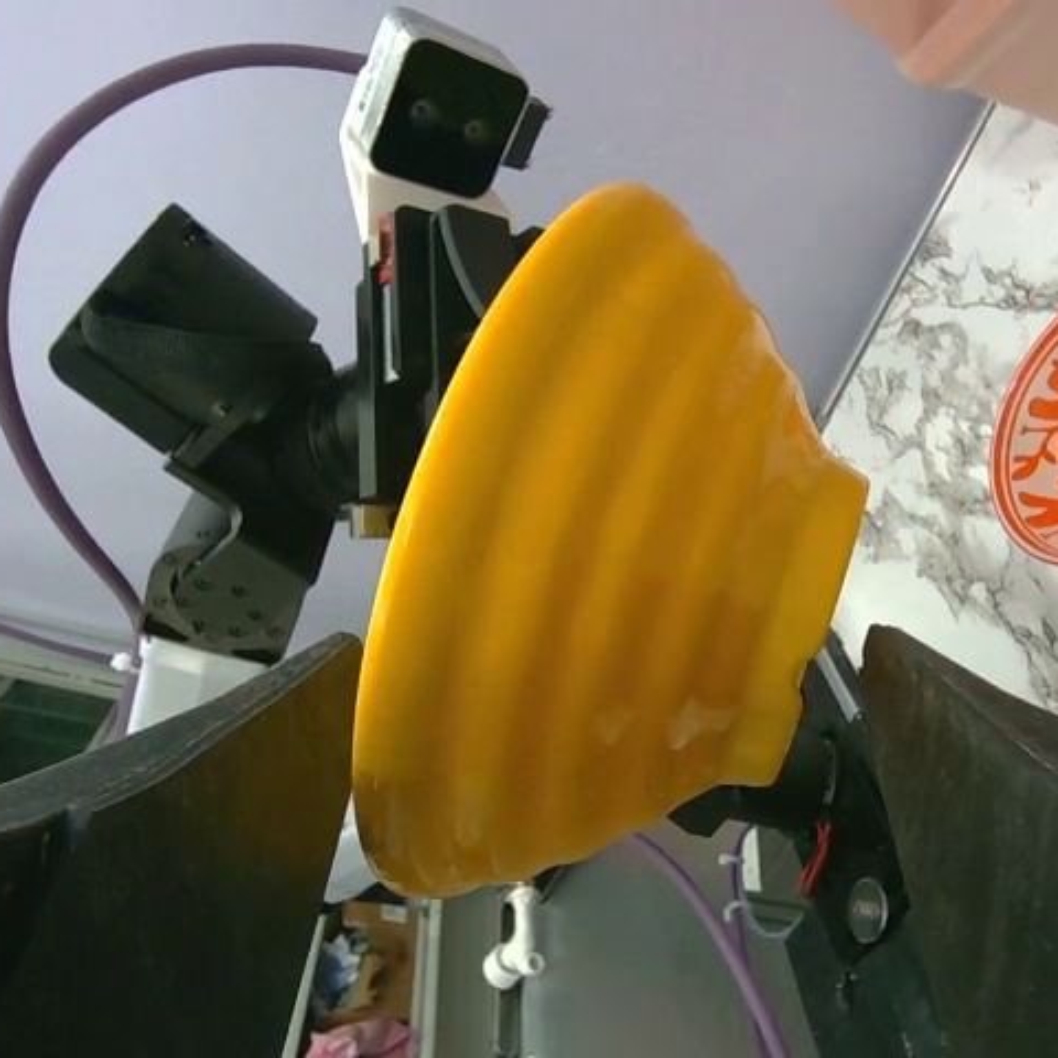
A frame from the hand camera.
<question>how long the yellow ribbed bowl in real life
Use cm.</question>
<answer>9.4 cm</answer>
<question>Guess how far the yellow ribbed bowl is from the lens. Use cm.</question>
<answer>11.3 cm</answer>
